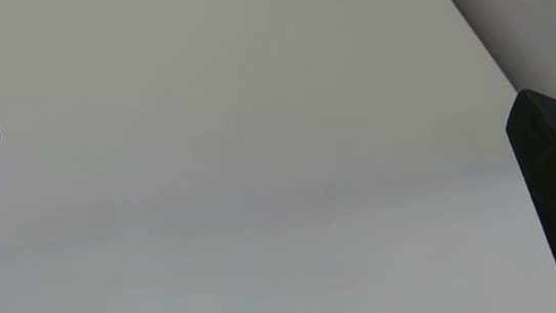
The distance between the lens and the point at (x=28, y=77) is 18.9in.
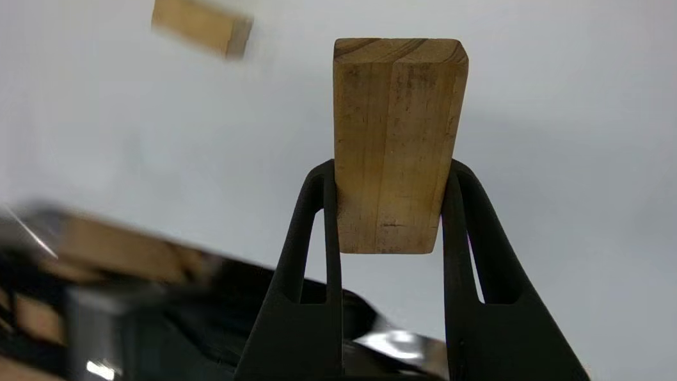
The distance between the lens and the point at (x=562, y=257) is 13.0in.
